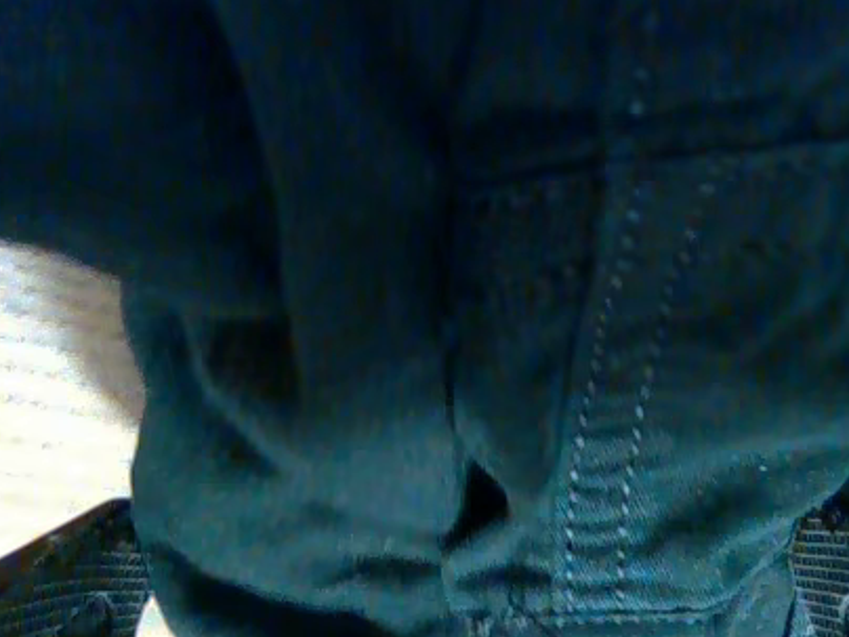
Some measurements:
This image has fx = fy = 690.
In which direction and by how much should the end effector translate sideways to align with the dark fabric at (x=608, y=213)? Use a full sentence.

Compared with the fingertips, the dark fabric at (x=608, y=213) sits off to the side by 1.6 cm right.

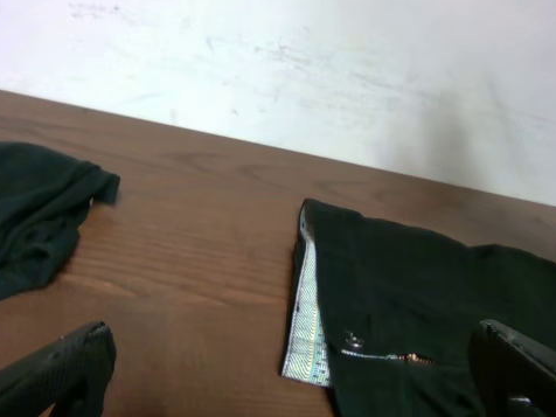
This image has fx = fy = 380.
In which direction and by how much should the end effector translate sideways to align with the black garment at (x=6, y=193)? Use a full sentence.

Compared with the fingertips, the black garment at (x=6, y=193) sits off to the side by 24.1 cm left.

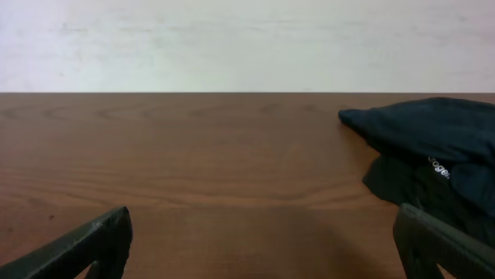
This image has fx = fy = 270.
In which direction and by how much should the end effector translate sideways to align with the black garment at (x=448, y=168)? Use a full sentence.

Compared with the fingertips, the black garment at (x=448, y=168) sits off to the side by 22.2 cm right.

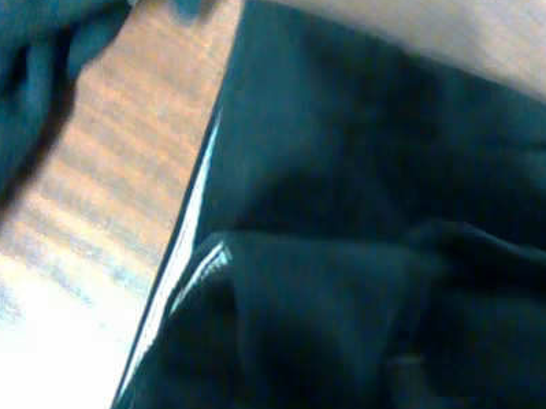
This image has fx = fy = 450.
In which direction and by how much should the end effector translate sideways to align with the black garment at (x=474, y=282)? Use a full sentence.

Compared with the fingertips, the black garment at (x=474, y=282) sits off to the side by 5.3 cm right.

